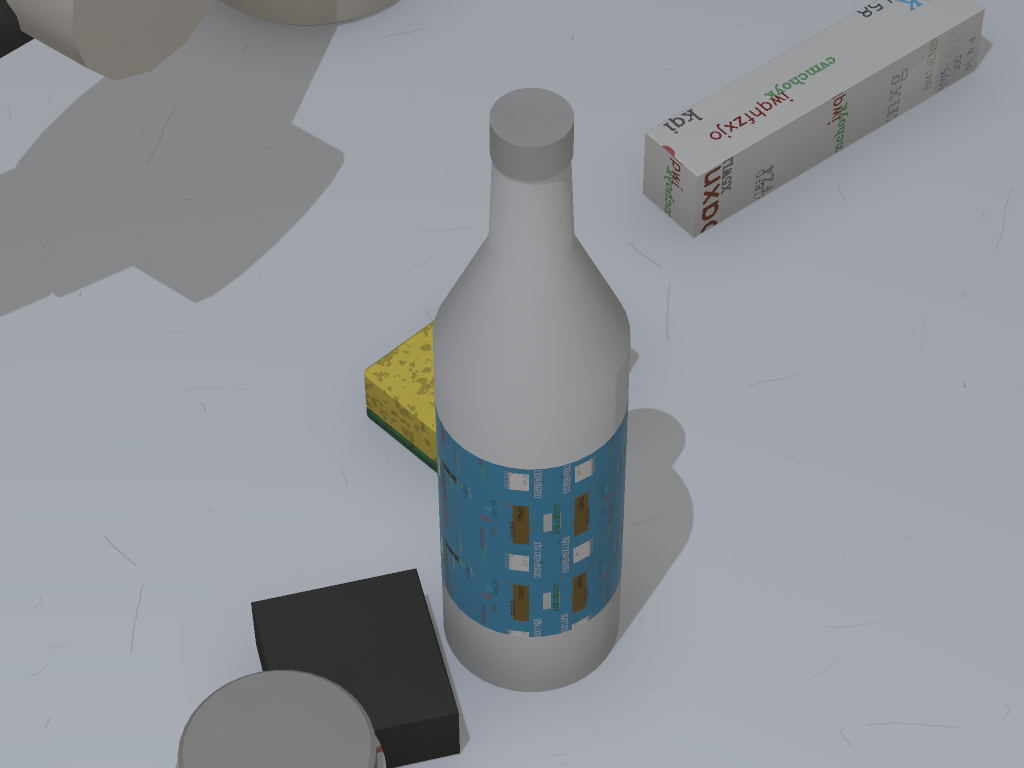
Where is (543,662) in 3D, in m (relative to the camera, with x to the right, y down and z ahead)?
(0.013, 0.116, 1.215)

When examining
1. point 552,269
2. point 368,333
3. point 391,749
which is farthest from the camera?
point 368,333

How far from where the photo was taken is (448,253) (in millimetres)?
1396

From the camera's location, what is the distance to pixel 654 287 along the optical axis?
138.1 centimetres

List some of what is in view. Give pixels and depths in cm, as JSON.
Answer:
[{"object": "bottle", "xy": [531, 422], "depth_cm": 109.6}]

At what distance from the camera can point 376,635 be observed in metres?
1.211

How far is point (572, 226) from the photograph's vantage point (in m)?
1.063

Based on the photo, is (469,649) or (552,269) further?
(469,649)

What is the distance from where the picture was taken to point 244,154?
1441 mm

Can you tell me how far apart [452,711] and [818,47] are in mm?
421

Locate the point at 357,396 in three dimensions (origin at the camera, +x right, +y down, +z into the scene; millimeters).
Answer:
(-71, 6, 1338)

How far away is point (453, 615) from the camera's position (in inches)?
48.08

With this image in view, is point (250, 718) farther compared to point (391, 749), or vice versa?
point (391, 749)

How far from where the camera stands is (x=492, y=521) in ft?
3.763

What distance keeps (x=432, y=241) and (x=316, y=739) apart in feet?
1.197

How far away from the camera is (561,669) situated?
4.009ft

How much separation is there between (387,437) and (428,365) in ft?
0.132

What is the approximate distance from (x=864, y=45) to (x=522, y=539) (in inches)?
15.58
